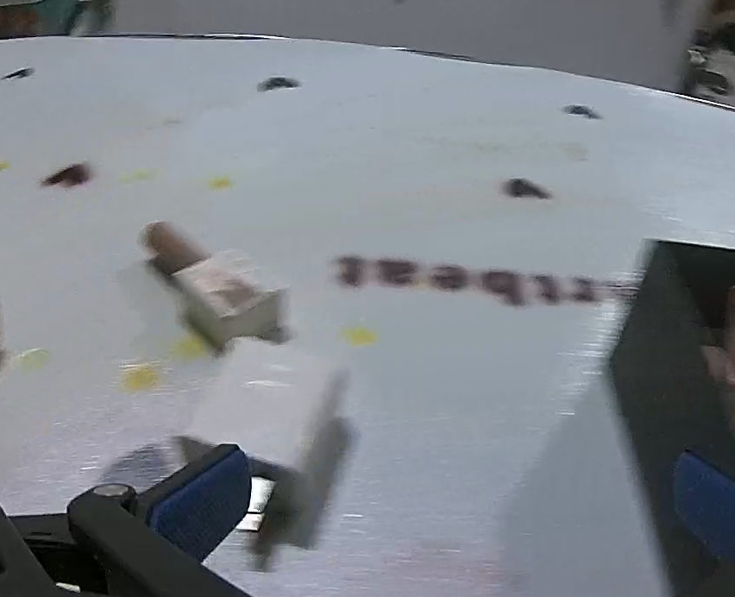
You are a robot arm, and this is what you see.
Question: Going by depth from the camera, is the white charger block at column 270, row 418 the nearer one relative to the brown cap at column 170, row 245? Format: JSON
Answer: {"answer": true}

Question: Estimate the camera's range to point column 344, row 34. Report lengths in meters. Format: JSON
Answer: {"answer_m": 1.130}

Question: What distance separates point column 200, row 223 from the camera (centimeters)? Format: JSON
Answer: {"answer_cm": 34.1}

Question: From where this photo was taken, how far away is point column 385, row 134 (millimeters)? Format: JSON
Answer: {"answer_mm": 440}

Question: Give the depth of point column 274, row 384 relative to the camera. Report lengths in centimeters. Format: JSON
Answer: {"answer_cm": 22.0}

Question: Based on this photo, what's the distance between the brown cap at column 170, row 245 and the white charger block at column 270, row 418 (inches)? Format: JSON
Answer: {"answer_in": 5.0}

